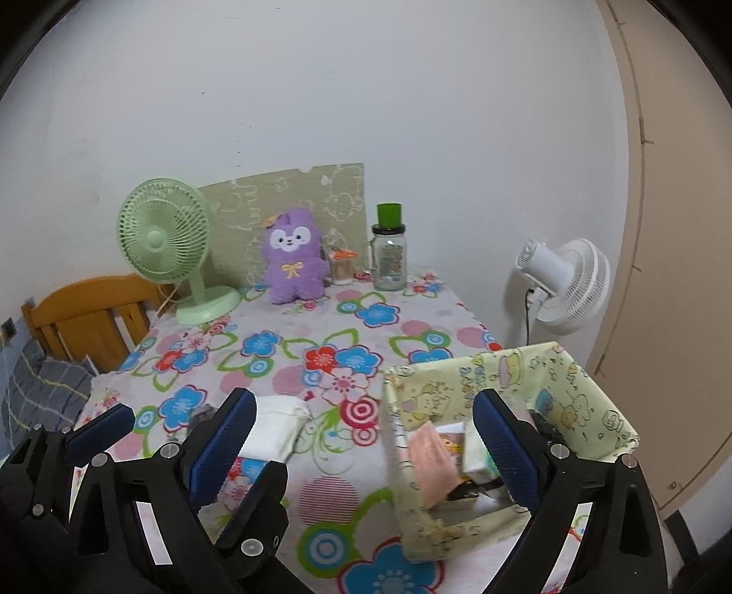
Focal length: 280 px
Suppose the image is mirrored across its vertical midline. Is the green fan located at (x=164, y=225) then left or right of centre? right
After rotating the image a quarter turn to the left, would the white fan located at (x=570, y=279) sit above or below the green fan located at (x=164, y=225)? above
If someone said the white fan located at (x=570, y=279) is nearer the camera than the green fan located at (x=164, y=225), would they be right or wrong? wrong
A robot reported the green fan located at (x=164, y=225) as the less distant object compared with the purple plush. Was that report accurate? yes
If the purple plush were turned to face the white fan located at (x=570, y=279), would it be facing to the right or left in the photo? right
